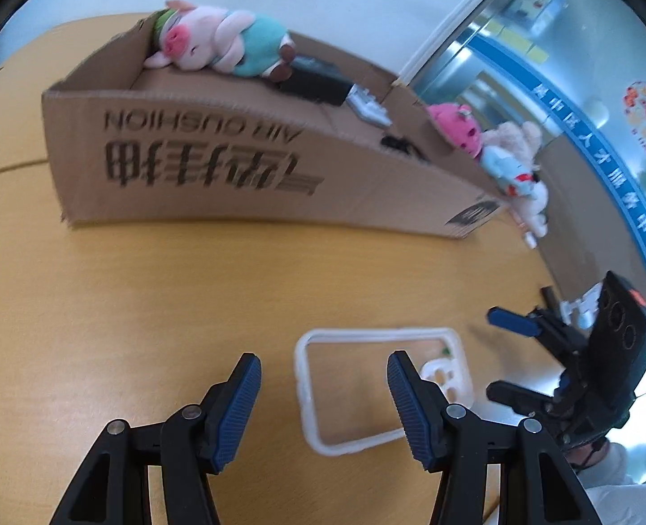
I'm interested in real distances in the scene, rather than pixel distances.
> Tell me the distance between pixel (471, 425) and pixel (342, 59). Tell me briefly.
About 52.8 centimeters apart.
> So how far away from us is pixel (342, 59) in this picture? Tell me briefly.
Roughly 39.4 centimeters.
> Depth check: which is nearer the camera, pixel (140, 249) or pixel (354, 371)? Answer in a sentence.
Pixel (140, 249) is nearer.
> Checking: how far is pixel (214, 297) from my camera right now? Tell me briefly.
About 15.1 centimeters from the camera.
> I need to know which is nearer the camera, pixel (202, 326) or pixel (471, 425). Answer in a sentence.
Pixel (471, 425) is in front.
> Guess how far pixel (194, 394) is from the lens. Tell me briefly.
Somewhere near 11.6 centimeters.
